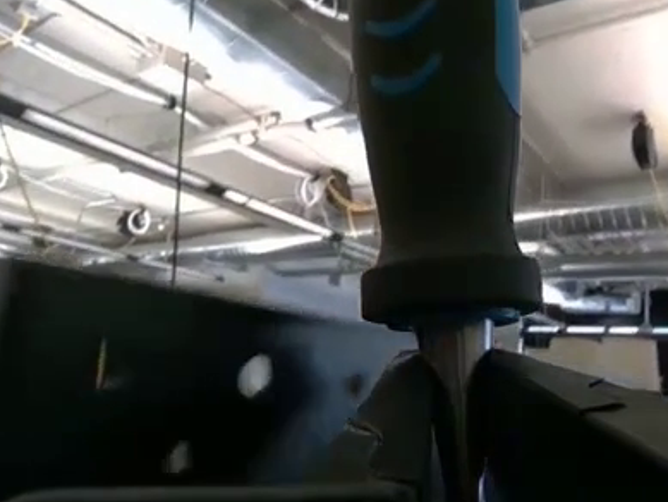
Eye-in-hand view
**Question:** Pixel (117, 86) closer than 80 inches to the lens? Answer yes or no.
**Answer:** no

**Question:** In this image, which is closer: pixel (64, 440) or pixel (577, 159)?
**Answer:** pixel (64, 440)

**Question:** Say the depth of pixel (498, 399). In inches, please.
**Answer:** 3.3

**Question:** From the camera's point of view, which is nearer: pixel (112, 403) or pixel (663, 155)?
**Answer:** pixel (112, 403)

